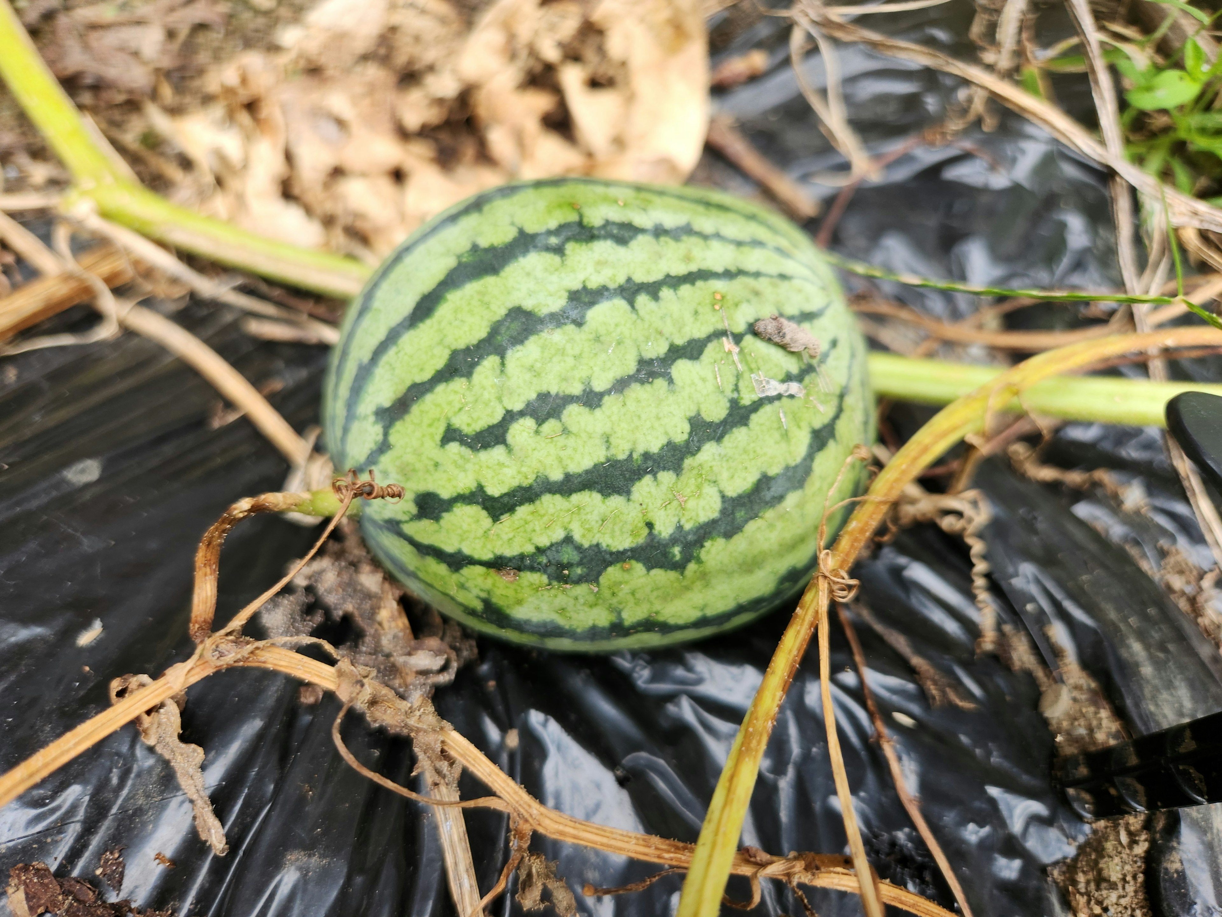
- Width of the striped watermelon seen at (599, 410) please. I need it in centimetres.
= 13.8
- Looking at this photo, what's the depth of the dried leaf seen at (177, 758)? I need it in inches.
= 8.1
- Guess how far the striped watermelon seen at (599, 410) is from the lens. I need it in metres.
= 0.206
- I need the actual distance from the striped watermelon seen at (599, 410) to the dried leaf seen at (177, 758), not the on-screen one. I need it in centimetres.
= 13.2
